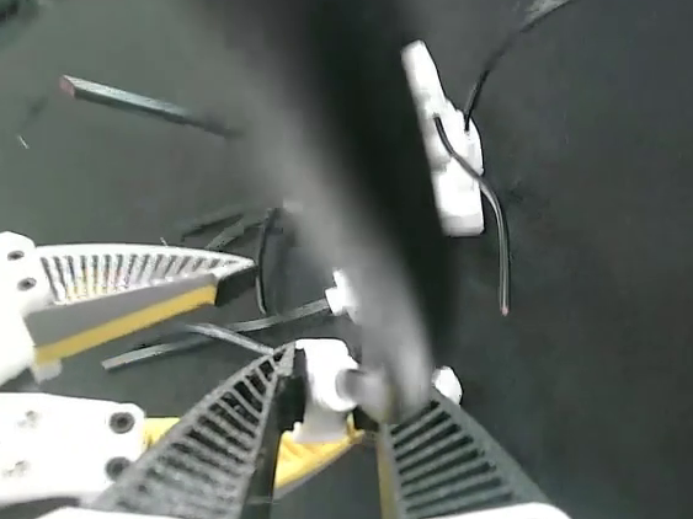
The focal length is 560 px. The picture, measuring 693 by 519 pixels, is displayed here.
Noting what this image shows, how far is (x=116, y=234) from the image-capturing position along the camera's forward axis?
13.52 inches

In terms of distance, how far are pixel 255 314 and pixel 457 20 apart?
0.706 feet

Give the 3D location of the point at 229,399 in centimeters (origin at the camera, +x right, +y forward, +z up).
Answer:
(-2.2, 10.4, -2.6)

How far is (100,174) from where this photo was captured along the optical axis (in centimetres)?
37.3

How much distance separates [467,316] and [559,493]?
80 mm

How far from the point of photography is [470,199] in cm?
27.9

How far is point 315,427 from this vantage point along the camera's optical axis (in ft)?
0.42

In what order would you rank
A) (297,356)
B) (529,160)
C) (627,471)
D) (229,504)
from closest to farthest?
(229,504)
(297,356)
(627,471)
(529,160)

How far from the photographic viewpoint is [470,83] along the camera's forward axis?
317 mm

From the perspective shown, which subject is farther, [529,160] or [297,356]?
[529,160]

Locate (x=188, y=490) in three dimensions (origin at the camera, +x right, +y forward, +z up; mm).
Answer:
(-23, 83, -34)

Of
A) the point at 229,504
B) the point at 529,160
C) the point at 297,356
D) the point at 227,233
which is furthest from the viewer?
the point at 227,233

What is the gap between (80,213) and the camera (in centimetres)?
36.1

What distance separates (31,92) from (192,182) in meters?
0.19

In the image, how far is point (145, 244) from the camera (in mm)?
333

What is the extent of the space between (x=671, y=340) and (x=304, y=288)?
16.7cm

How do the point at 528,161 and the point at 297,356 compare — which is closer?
the point at 297,356

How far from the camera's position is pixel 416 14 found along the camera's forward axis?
1.162 ft

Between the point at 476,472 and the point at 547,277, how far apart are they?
184mm

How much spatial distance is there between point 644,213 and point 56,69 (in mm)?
428

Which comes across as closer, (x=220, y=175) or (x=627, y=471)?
(x=627, y=471)

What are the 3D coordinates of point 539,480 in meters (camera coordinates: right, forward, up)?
(0.076, 0.220, -0.087)

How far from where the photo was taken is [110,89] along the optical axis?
1.344ft
